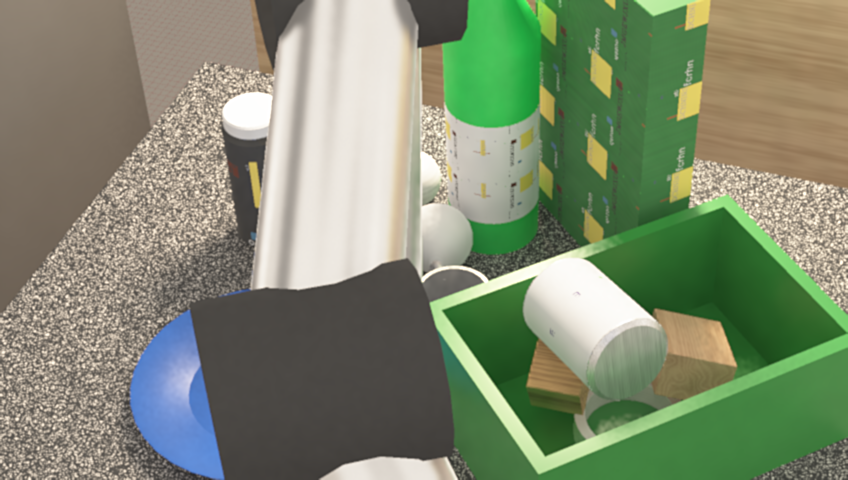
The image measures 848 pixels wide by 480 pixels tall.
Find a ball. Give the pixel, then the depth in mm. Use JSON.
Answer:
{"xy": [444, 236], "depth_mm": 1430}

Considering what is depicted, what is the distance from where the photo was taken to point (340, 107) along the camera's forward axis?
656 millimetres

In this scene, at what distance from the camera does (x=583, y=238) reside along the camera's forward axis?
1.482 meters

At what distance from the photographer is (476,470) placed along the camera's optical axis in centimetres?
128.0

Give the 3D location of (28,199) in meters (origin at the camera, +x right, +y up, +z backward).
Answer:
(-0.422, 0.043, -1.645)

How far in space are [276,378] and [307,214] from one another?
7.9 centimetres

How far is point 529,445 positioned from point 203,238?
1.636 ft

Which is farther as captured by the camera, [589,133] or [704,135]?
[704,135]

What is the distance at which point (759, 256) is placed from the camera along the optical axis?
1321 mm

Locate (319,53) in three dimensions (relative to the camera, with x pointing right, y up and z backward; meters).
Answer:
(-0.045, 0.081, -0.671)

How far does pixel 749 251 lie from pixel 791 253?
16.0 centimetres

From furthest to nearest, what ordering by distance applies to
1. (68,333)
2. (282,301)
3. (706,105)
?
1. (706,105)
2. (68,333)
3. (282,301)

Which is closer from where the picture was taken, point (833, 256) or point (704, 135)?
point (833, 256)

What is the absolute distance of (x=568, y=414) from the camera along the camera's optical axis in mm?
1333

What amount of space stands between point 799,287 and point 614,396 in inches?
7.69

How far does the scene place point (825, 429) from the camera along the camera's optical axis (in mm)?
1282

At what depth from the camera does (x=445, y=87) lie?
1400 millimetres

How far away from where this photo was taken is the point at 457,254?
56.66 inches
